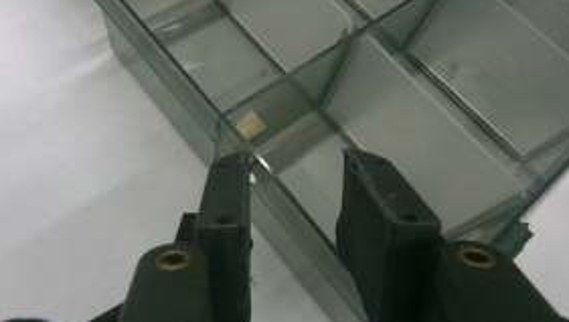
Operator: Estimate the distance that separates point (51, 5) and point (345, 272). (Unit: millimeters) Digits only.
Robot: 149
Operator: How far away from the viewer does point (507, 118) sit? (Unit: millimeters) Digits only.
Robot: 160
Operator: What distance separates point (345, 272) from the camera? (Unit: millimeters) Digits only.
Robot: 84
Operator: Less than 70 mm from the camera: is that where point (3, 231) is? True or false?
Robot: False
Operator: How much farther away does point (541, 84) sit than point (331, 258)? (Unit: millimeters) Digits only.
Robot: 57
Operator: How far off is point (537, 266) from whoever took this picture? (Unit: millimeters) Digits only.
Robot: 153
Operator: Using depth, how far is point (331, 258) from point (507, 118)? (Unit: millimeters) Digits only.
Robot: 107
